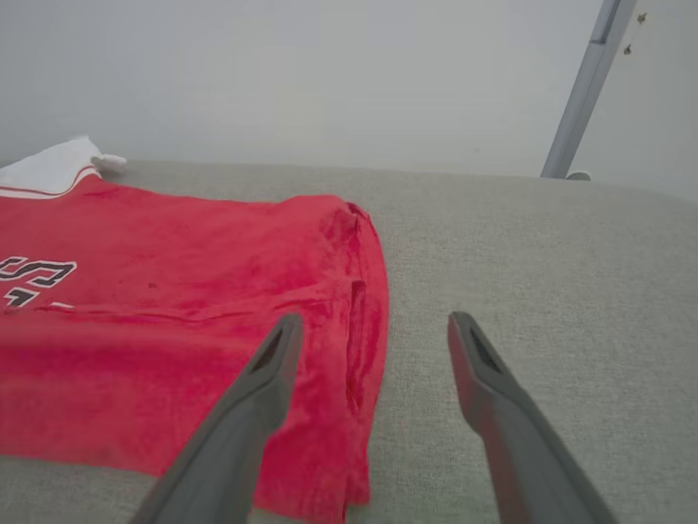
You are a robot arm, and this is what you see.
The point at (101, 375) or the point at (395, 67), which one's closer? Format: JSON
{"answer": "point at (101, 375)"}

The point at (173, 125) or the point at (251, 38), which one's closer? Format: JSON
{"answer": "point at (251, 38)"}

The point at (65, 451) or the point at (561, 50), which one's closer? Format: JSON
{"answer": "point at (65, 451)"}

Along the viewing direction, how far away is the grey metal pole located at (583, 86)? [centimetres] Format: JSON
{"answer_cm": 51.6}

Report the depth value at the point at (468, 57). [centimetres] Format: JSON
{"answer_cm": 48.3}

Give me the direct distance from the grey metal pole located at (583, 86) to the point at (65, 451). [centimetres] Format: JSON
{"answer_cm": 69.8}

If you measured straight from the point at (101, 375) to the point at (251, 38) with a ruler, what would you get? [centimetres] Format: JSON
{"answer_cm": 46.5}

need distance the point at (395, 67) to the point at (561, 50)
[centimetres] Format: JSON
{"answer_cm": 23.0}

